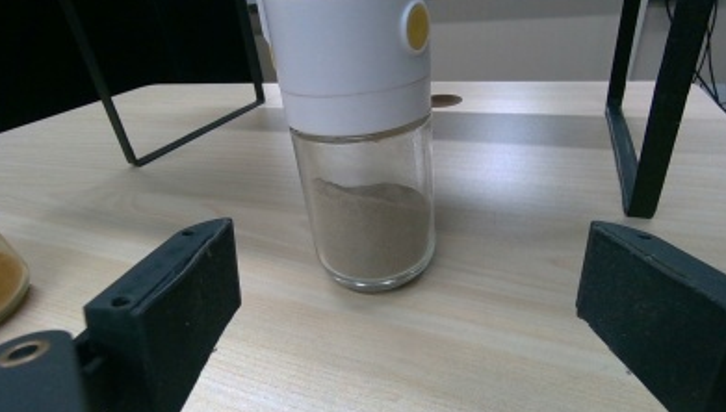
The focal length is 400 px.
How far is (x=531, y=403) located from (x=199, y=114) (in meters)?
0.57

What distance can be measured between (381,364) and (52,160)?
0.50 metres

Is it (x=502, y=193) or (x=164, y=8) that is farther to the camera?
(x=164, y=8)

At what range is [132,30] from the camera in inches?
51.10

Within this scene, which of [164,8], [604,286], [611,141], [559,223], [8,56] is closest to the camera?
[604,286]

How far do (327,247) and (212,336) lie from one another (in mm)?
149

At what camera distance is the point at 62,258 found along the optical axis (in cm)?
29.9

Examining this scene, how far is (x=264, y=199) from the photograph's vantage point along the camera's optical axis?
0.36m

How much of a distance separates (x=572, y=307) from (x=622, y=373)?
4.4 cm

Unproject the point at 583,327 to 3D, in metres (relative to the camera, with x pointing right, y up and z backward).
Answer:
(0.112, -0.062, -0.201)

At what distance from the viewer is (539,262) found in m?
0.25

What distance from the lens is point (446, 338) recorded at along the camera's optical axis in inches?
8.14

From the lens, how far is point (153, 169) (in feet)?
1.43

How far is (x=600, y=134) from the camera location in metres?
0.41

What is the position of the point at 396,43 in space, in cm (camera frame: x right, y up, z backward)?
(1.4, 6.7, -16.6)

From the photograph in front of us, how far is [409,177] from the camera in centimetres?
20.6

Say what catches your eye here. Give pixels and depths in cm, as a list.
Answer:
- brown jar (372, 162): 19.4 cm

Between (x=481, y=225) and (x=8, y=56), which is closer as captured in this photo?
(x=481, y=225)
